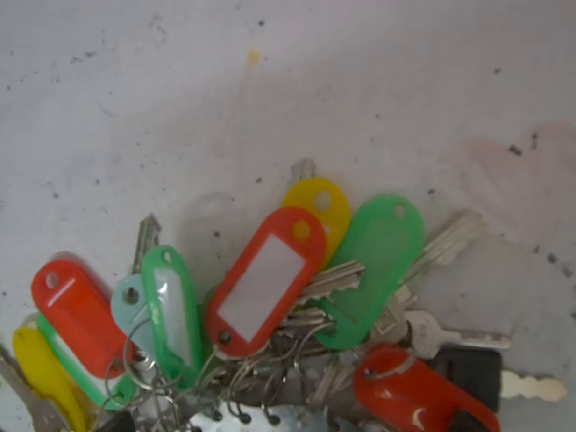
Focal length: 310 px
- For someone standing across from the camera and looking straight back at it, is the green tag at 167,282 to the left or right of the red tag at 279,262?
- Right.
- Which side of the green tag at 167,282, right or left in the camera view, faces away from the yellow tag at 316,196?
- Left.
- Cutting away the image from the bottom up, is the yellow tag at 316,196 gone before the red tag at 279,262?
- No.
